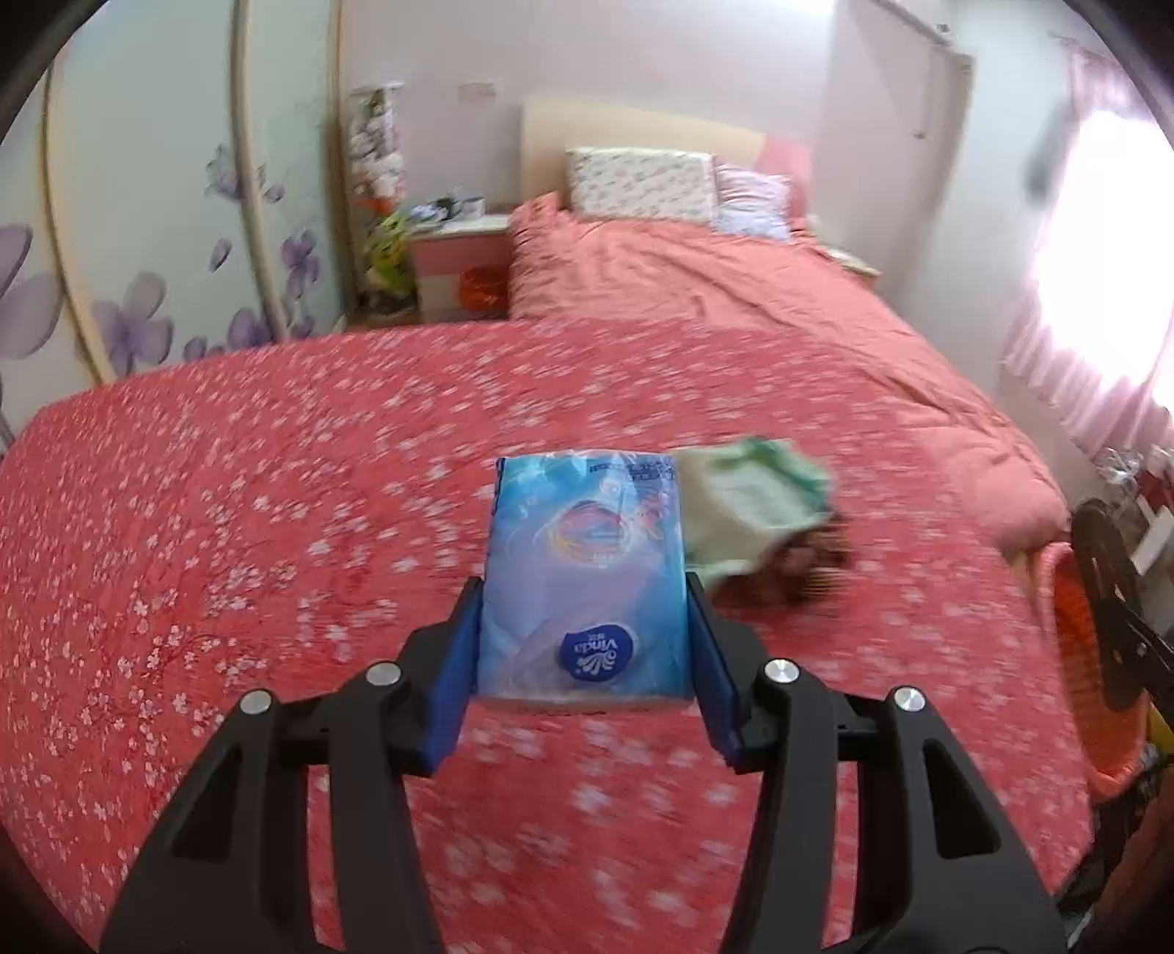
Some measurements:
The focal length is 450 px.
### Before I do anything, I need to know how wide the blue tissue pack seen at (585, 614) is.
Roughly 4.6 cm

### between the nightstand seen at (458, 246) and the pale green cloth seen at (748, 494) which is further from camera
The nightstand

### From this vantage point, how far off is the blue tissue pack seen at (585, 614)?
Roughly 9.5 cm

